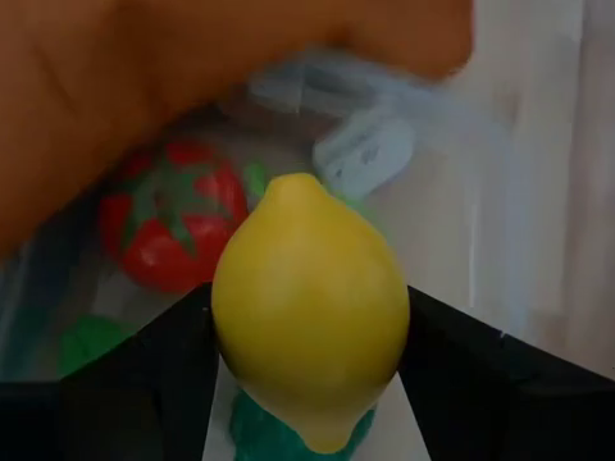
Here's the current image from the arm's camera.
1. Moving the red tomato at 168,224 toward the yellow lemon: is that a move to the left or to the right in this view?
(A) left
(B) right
(B) right
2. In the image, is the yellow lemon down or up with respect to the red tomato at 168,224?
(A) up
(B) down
(B) down
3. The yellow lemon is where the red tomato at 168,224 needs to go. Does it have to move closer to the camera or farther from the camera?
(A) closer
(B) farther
(A) closer
